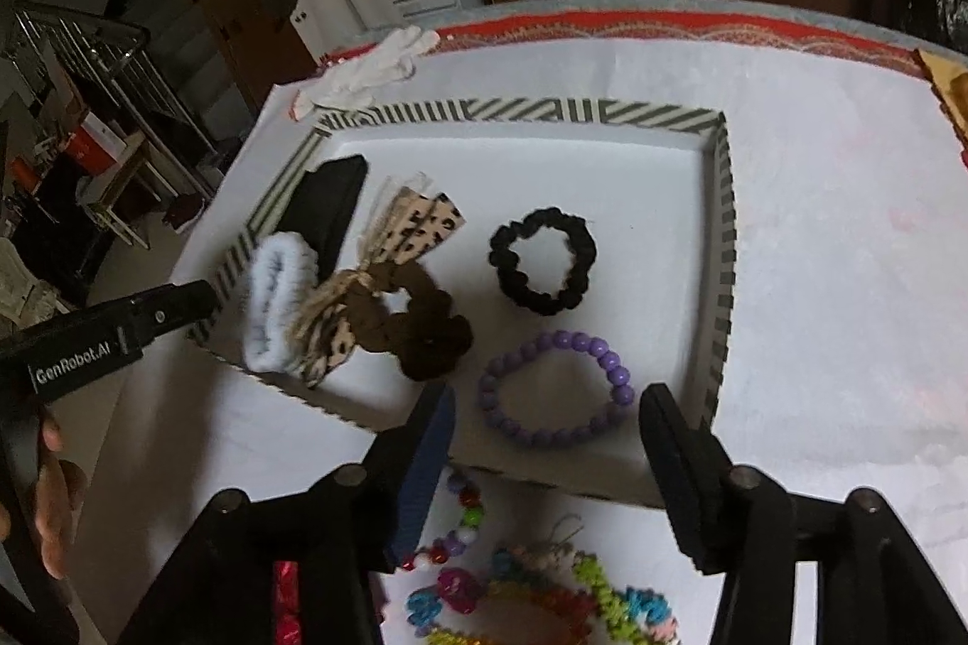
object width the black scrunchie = 57 mm
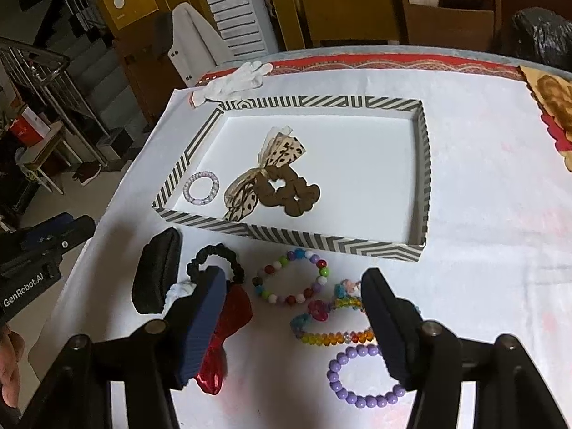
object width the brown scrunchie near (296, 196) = 47 mm
